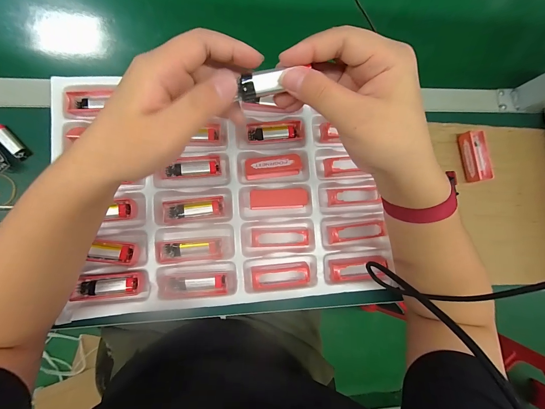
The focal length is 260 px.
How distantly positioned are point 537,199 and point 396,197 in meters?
0.370

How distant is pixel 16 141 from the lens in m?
0.357

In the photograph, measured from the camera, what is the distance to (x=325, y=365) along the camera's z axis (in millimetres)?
507

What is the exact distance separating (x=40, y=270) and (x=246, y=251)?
213mm

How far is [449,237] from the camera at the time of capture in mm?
268

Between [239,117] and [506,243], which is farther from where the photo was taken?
[506,243]

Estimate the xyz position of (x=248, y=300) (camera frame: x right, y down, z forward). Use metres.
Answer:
(-0.033, 0.129, 0.348)

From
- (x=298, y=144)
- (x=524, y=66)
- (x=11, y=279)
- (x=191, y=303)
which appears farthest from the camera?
(x=524, y=66)

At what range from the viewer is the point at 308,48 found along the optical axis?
18.4 centimetres

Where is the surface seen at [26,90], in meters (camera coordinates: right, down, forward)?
(-0.440, -0.205, 0.468)

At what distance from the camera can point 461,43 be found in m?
1.316

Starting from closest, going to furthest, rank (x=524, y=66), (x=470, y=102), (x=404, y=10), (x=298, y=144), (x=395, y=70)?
1. (x=395, y=70)
2. (x=298, y=144)
3. (x=470, y=102)
4. (x=404, y=10)
5. (x=524, y=66)

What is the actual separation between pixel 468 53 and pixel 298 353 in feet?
5.298

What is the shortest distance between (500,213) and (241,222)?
16.93 inches

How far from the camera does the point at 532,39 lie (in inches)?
39.50

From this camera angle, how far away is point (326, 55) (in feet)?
0.614

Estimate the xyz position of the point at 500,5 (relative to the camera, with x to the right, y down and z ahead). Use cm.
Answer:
(95.8, -83.7, 109.7)

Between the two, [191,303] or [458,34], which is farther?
[458,34]

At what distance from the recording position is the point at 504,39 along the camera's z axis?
1.117m

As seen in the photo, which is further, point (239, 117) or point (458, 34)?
point (458, 34)

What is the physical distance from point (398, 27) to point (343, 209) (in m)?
0.716

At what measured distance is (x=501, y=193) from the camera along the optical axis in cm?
43.1

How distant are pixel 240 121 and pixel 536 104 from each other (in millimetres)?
528
